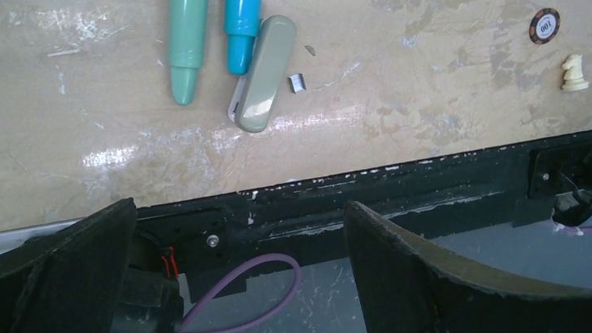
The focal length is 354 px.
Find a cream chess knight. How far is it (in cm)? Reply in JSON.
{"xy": [573, 73], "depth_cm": 42.3}
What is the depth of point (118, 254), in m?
0.13
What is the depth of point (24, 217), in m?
0.34
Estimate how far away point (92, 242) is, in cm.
10.6
